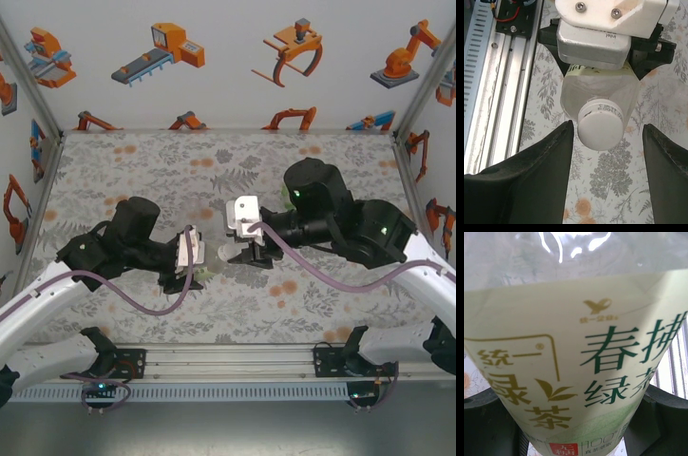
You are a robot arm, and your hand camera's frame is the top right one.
> Estimate how far from the lens the white cap seen at (x=602, y=125) is. No need to be exact.
Seen from the camera, the white cap seen at (x=602, y=125) lies at a depth of 15 centimetres.
